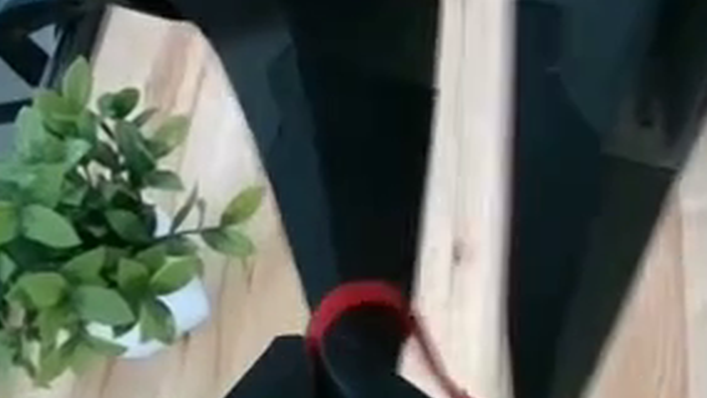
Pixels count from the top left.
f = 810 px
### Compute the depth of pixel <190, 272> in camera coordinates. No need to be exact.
About 0.36 meters

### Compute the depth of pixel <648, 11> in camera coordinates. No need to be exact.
About 0.09 meters

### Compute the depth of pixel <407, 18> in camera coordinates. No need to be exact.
About 0.15 meters

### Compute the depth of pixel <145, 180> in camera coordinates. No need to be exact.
About 0.38 meters

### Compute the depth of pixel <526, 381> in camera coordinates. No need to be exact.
About 0.10 meters

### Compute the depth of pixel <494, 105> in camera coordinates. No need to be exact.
About 0.46 meters

